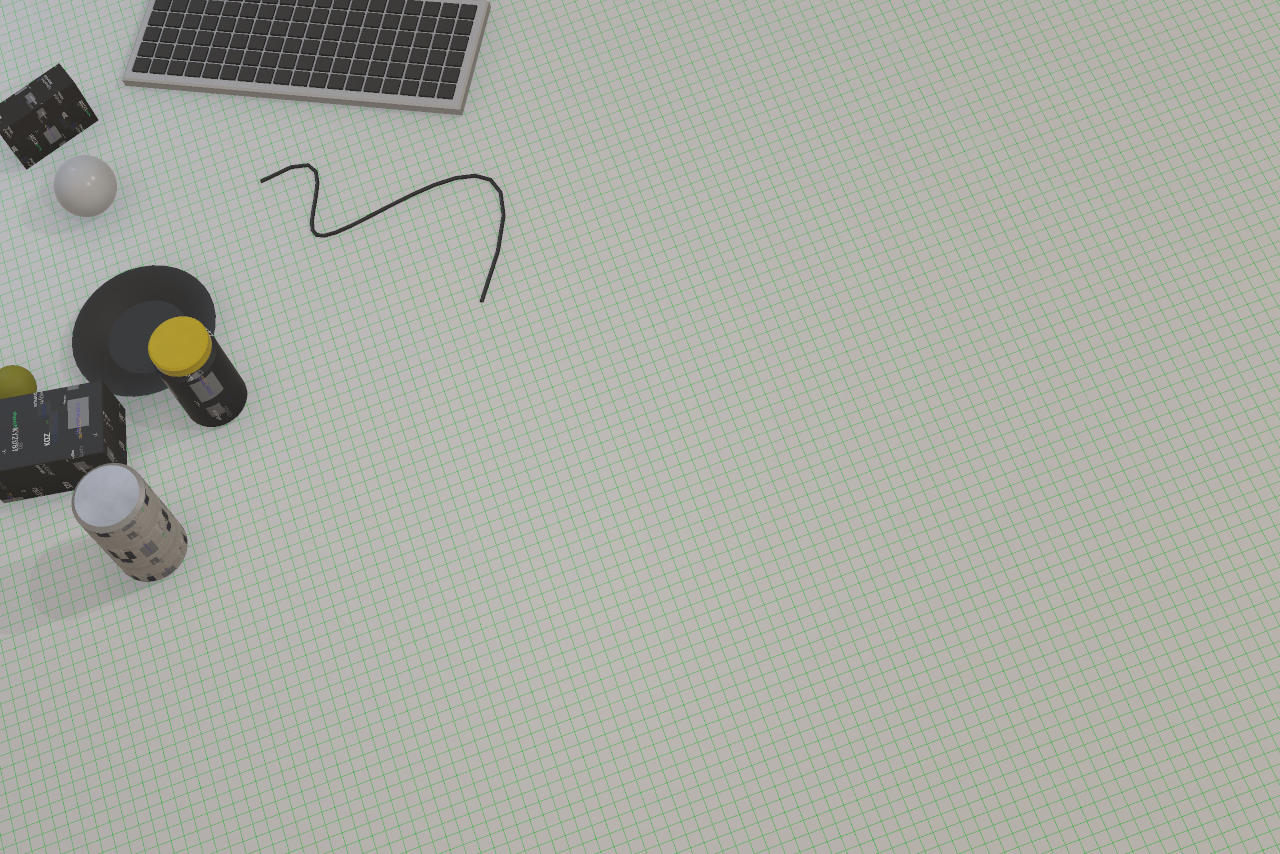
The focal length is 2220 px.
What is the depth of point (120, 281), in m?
2.13
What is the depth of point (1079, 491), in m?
1.92
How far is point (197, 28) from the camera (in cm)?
225.5
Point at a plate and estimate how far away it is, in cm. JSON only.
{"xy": [130, 325], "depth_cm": 212.4}
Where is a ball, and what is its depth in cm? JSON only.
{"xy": [85, 186], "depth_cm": 214.1}
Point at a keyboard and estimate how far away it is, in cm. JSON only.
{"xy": [314, 50], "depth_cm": 221.9}
